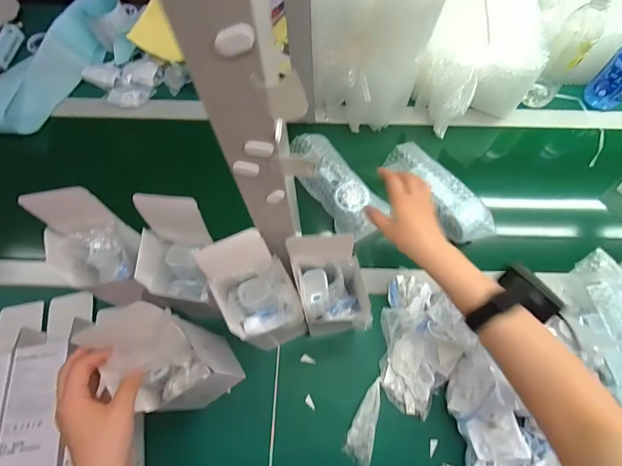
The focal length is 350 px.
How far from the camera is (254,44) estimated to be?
0.516 feet

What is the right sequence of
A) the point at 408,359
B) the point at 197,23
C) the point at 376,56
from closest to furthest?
1. the point at 197,23
2. the point at 408,359
3. the point at 376,56

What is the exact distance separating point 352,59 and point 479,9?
0.278 meters

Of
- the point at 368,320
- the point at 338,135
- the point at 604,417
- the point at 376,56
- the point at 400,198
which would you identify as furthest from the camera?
the point at 338,135

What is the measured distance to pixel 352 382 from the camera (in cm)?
52.3

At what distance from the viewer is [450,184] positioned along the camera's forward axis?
579mm

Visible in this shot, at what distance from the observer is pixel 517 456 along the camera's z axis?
44.3 cm

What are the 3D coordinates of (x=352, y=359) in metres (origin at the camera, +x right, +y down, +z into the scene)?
(0.063, 0.191, 0.534)

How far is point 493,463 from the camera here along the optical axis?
445 mm

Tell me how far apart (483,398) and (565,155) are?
0.652 meters

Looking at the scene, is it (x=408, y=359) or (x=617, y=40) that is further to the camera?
(x=617, y=40)

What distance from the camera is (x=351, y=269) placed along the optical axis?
0.402 metres

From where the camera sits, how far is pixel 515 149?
86.0cm

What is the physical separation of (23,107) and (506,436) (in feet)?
3.203

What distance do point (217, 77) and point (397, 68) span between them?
500 millimetres

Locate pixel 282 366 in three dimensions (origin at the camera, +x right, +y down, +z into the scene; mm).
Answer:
(-42, 200, 534)

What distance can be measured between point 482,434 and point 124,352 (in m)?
0.452

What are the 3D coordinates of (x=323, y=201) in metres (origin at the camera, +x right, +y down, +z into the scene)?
(0.022, -0.055, 0.599)

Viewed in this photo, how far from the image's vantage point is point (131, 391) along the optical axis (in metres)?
0.348

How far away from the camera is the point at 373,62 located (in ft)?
1.938

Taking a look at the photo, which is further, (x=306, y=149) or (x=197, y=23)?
(x=306, y=149)

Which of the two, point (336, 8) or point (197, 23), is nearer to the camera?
point (197, 23)

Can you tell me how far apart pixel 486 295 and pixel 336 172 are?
313 millimetres
